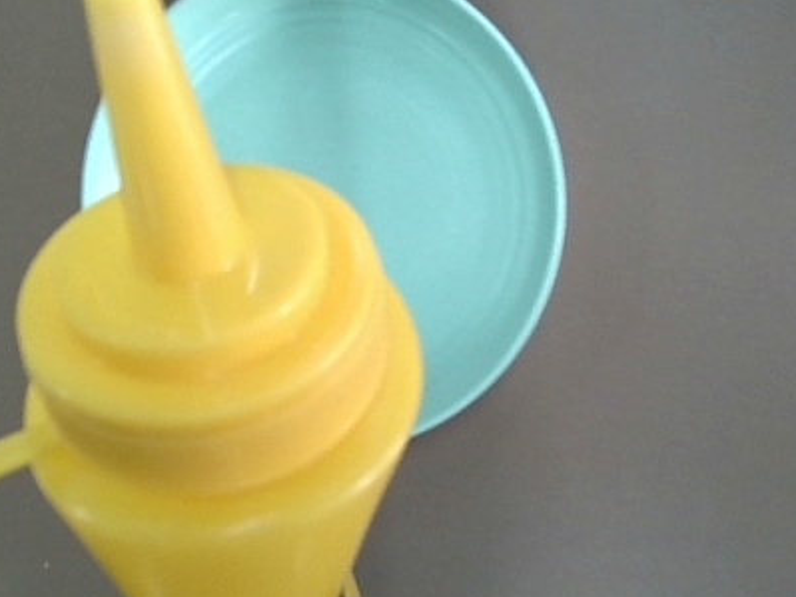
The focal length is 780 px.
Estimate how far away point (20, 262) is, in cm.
36.7
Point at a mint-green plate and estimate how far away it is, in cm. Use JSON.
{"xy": [342, 68], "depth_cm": 31.5}
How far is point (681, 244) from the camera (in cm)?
30.3
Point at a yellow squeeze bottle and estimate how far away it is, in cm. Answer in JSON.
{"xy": [222, 346], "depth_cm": 8.1}
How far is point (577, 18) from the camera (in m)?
0.30
